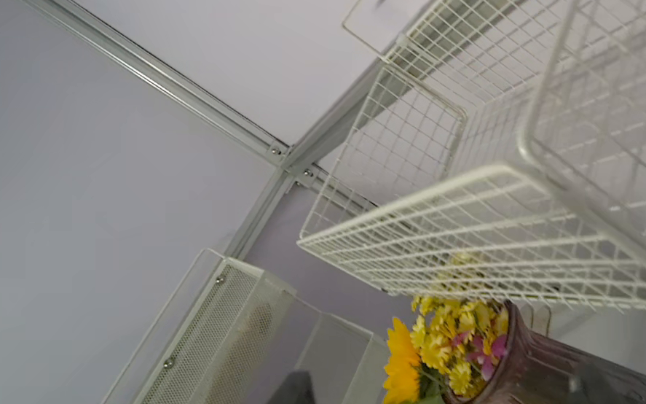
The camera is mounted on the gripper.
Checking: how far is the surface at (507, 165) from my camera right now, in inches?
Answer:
about 4.1 in
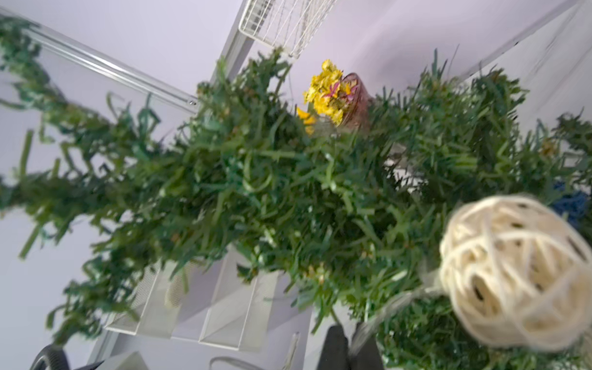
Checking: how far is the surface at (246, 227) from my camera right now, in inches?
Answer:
about 5.2 in
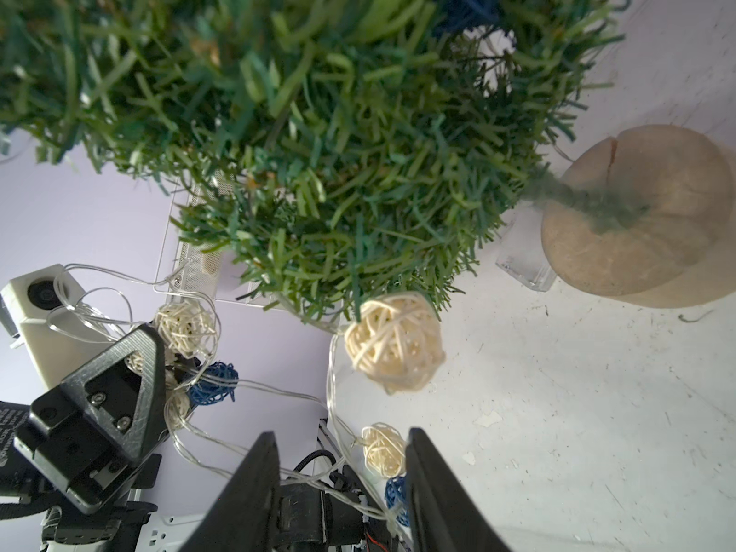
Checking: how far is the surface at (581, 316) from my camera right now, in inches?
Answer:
about 10.1 in
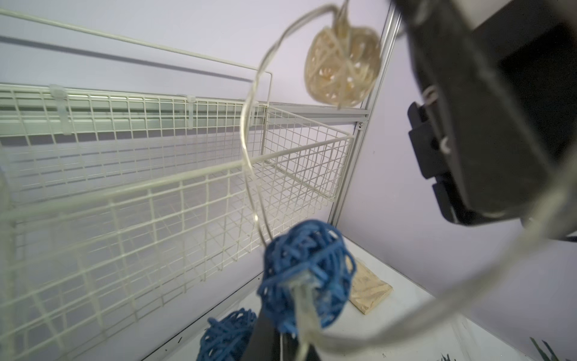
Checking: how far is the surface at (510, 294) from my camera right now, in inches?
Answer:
about 19.9 in
